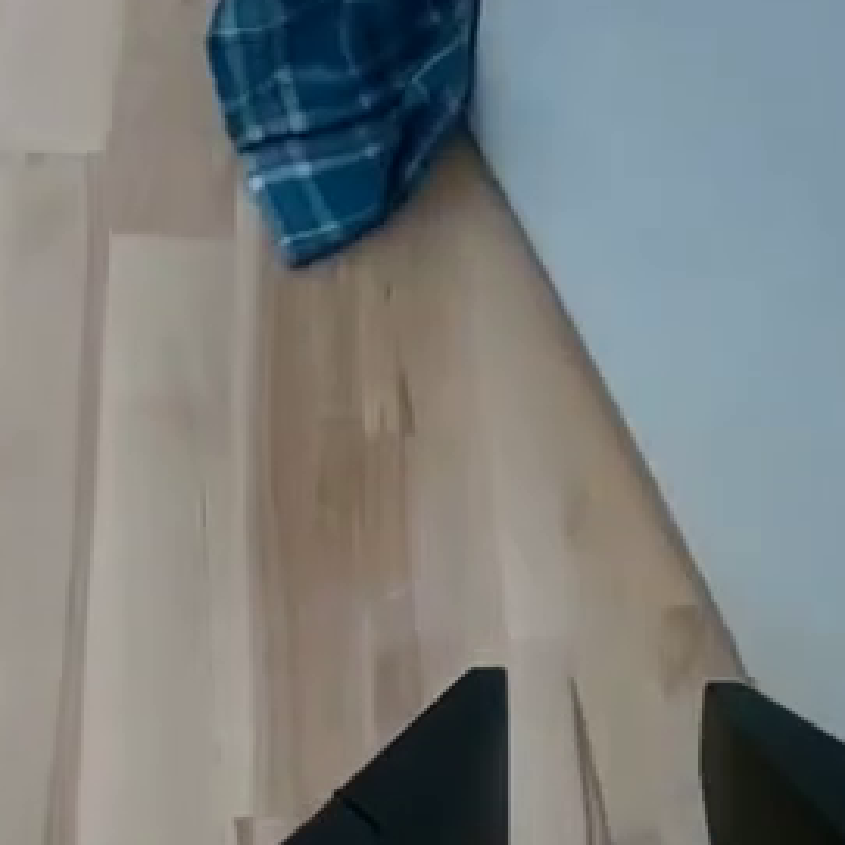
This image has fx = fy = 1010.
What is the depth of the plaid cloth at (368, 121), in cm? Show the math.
Actual span: about 8.5 cm
Edges: (226, 121), (456, 121)
Span in pixels = 456 - 226 = 230 px
Depth = focal length * actual span / span in pixels = 1010 * 8.5 / 230 = 37.3 cm
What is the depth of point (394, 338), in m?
0.370
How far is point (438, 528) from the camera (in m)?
0.345
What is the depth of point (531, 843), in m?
0.313
